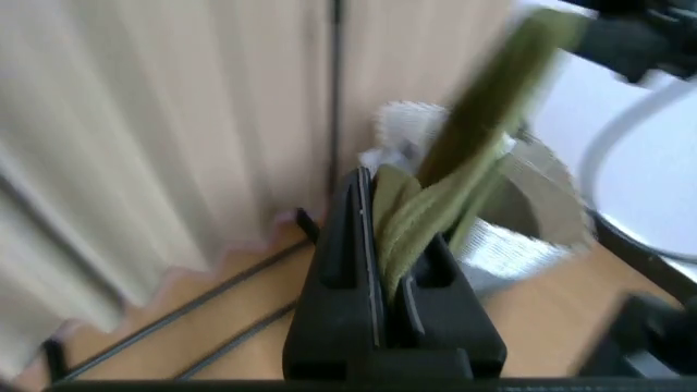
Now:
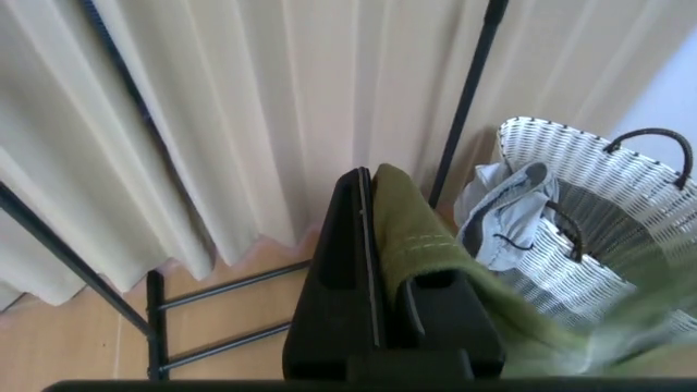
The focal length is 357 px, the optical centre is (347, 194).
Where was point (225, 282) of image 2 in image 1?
[142, 327]
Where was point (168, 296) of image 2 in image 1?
[73, 363]
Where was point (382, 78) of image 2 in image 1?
[256, 85]
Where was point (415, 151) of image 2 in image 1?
[308, 150]
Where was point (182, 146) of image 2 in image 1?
[46, 193]
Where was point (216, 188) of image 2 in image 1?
[102, 231]
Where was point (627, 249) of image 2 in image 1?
[504, 197]
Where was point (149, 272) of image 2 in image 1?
[44, 343]
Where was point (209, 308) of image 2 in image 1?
[128, 360]
